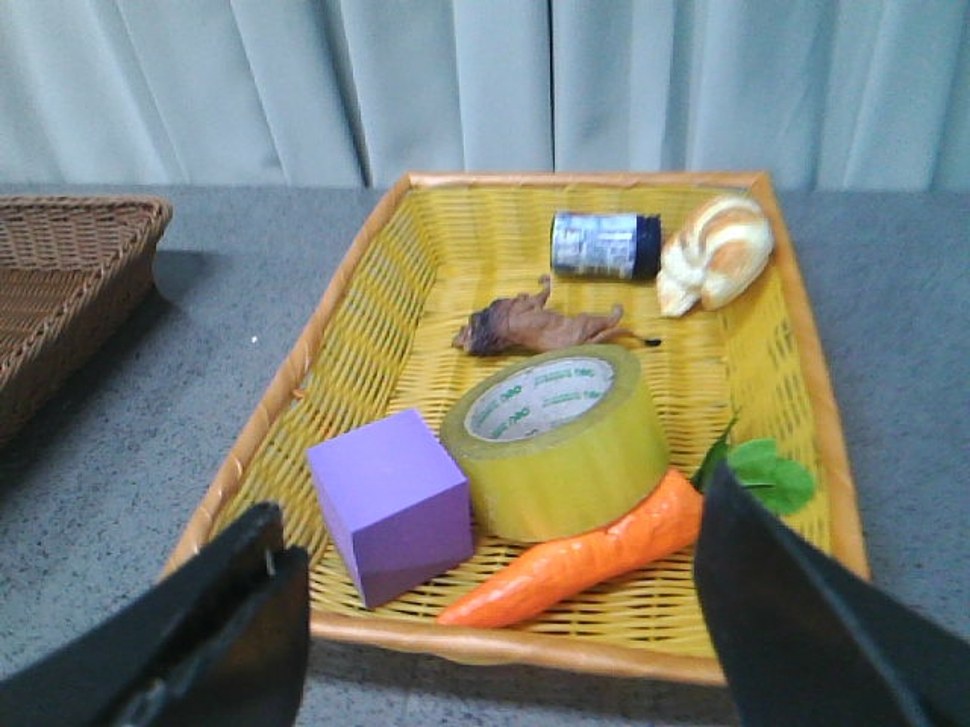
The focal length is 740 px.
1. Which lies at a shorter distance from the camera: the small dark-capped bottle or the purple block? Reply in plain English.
The purple block is nearer the lens.
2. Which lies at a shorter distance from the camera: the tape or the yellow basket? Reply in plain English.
The tape is nearer the lens.
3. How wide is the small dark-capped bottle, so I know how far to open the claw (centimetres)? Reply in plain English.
4.8cm or so.
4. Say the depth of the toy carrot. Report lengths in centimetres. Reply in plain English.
Maybe 33.9cm.
